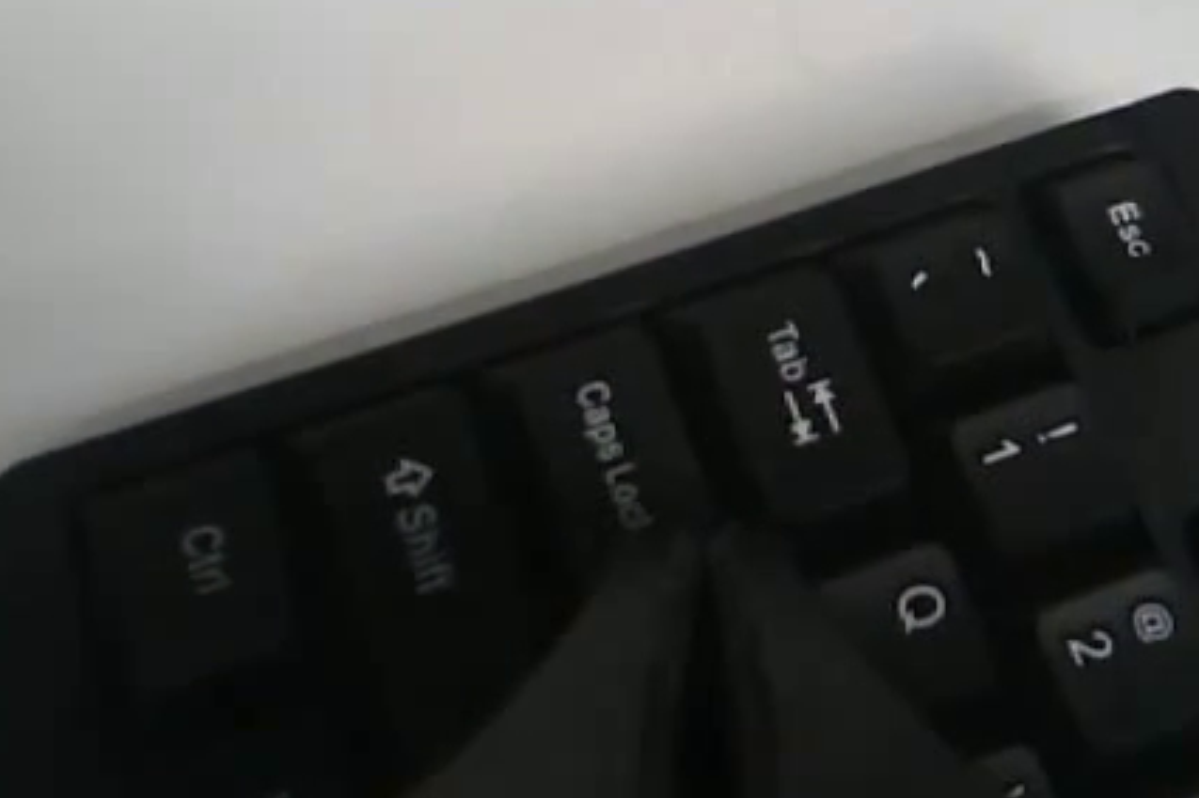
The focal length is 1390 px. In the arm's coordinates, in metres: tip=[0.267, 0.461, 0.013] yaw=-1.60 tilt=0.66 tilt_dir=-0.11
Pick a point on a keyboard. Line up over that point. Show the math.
Keyboard: pixel (1045, 396)
Going straight down, the gripper lands at: (681, 709)
Offset right in the image ≈ 0.033 m
Offset up in the image ≈ 0.029 m
Image right, in the arm's axes = (cos(yaw), sin(yaw)) = (cos(-1.60), sin(-1.60)) = (-0.029, -1.000)
Image up, in the arm's axes = (-sin(yaw), cos(yaw)) = (1.000, -0.029)
Move = offset right * image right + offset up * image up = 0.033 * (-0.029, -1.000) + 0.029 * (1.000, -0.029) = (0.028, -0.034) m
Target = tip + move = (0.267, 0.461) + (0.028, -0.034) = (0.295, 0.427) m
Distance to move = sqrt(0.028^2 + (-0.034)^2) = 0.044 m
Already lined up (within 0.02 m)? 0.044 >= 0.02, so no
